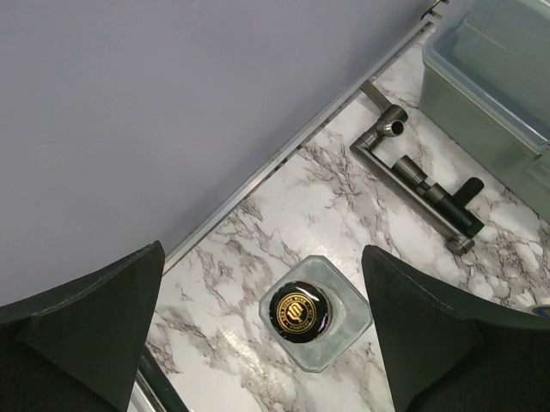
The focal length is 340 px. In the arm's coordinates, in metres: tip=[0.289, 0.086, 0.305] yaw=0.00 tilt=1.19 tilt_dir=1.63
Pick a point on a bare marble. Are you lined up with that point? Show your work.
Bare marble: at (323, 205)
Where the gripper would land if lowered straight down: (309, 296)
Error right in the picture: about 0.024 m
Error up in the picture: about 0.118 m
Picture right, in the arm's axes = (cos(yaw), sin(yaw)) = (cos(0.00), sin(0.00)) = (1.000, 0.000)
Picture up, in the arm's axes = (-sin(yaw), cos(yaw)) = (0.000, 1.000)
Move = error right * picture right + error up * picture up = 0.024 * (1.000, 0.000) + 0.118 * (0.000, 1.000) = (0.024, 0.118) m
Goal = tip + move = (0.289, 0.086) + (0.024, 0.118) = (0.313, 0.204) m
Length of the move = sqrt(0.024^2 + 0.118^2) = 0.120 m
Lined up (within 0.02 m)? 0.120 >= 0.02, so no
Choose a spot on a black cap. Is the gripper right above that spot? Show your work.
Black cap: at (298, 306)
Where the gripper would land if lowered straight down: (309, 296)
Error right in the picture: about 0.014 m, after correcting for the viewing angle (in raw pixels, the point is left of the landing spot)
Error up in the picture: about -0.023 m
Picture right, in the arm's axes = (cos(yaw), sin(yaw)) = (cos(0.00), sin(0.00)) = (1.000, 0.000)
Picture up, in the arm's axes = (-sin(yaw), cos(yaw)) = (0.000, 1.000)
Move = error right * picture right + error up * picture up = 0.014 * (1.000, 0.000) + (-0.023) * (0.000, 1.000) = (0.014, -0.023) m
Goal = tip + move = (0.289, 0.086) + (0.014, -0.023) = (0.303, 0.063) m
Length of the move = sqrt(0.014^2 + (-0.023)^2) = 0.027 m
Lined up (within 0.02 m)? 0.027 >= 0.02, so no
